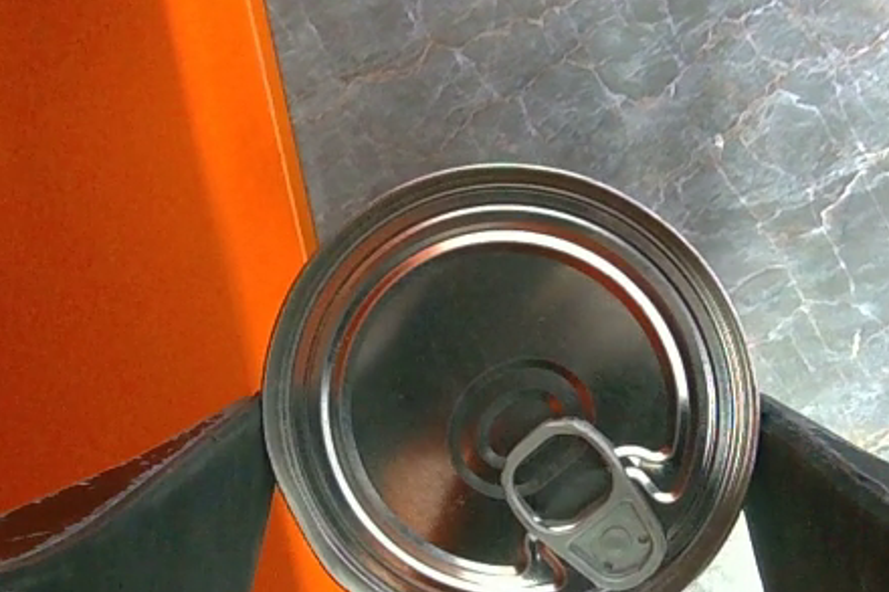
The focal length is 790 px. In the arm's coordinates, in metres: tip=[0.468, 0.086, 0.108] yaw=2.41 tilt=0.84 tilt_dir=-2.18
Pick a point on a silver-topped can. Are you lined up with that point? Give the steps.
Silver-topped can: pixel (471, 350)
Where the gripper would land, going straight down: (503, 422)
Gap right in the picture ≈ -0.003 m
Gap up in the picture ≈ 0.014 m
Picture right, in the arm's axes = (cos(yaw), sin(yaw)) = (cos(2.41), sin(2.41)) = (-0.744, 0.668)
Picture up, in the arm's axes = (-sin(yaw), cos(yaw)) = (-0.668, -0.744)
Move = gap right * picture right + gap up * picture up = -0.003 * (-0.744, 0.668) + 0.014 * (-0.668, -0.744) = (-0.007, -0.012) m
Target = tip + move = (0.468, 0.086) + (-0.007, -0.012) = (0.461, 0.074) m
Distance to move = sqrt((-0.007)^2 + (-0.012)^2) = 0.014 m
Lined up (within 0.02 m)? 0.014 < 0.02, so yes
